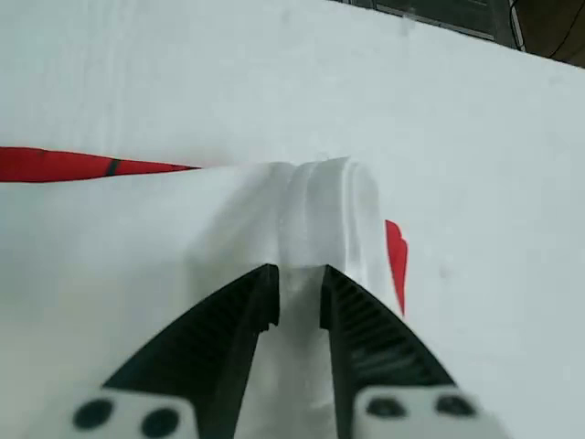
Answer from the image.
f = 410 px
I want to know how far the point at (297, 54) is from the camera.
(A) 31.6 centimeters
(B) 45.2 centimeters
(C) 22.0 centimeters
C
From the camera, how far is the point at (172, 165)?
(A) 16.6 centimeters
(B) 30.5 centimeters
(C) 9.0 centimeters
A
the depth at the point at (121, 381)?
(A) 8.1 centimeters
(B) 16.6 centimeters
(C) 34.1 centimeters
(D) 69.7 centimeters
A
Find the real distance, not the image one, between the red shirt at (63, 165) and the point at (297, 54).
(A) 6.5 centimeters
(B) 12.9 centimeters
B
Work out how far the point at (428, 102) is from the point at (538, 332).
(A) 13.8 centimeters
(B) 8.3 centimeters
A
